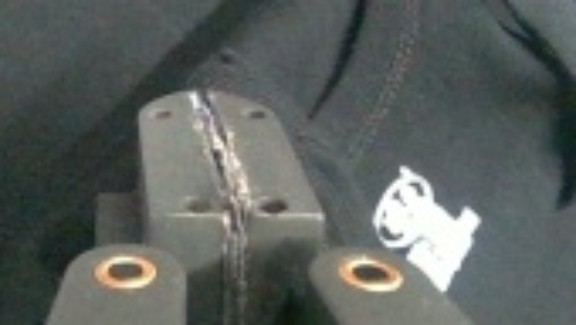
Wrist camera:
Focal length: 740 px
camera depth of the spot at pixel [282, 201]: 9 cm.
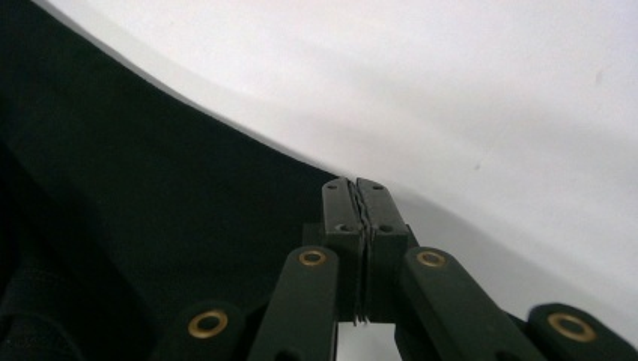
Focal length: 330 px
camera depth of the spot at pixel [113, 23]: 21 cm.
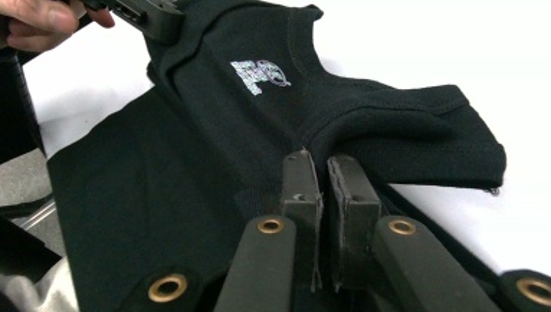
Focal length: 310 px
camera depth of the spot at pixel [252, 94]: 15 cm.
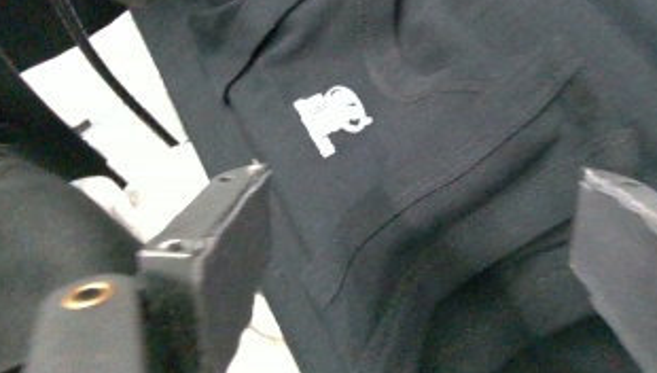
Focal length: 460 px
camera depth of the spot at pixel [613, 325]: 8 cm.
